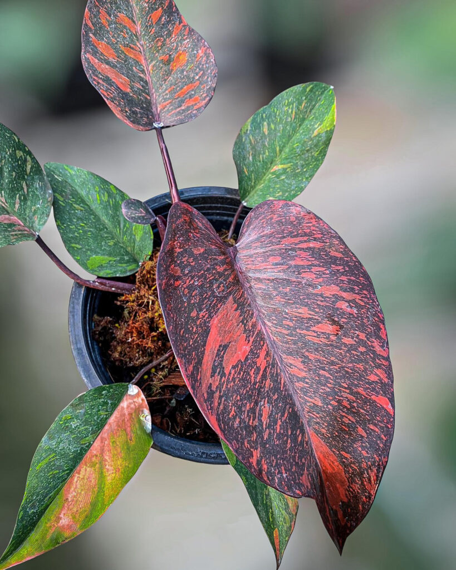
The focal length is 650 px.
Q1. In terms of depth, which comes first from the camera: point (412, 485) or the leaf with orange blotches near (285, 354)?
A1. the leaf with orange blotches near (285, 354)

Q2. Which is the more distant of the black plastic pot and the green leaf near (268, 506)?
A2. the black plastic pot

Q3. Which one's further back, point (133, 398) or point (39, 63)?
A3. point (39, 63)

Q4. need distance the black plastic pot near (93, 298) to the leaf with orange blotches near (285, 354)
A4. 13.2 cm

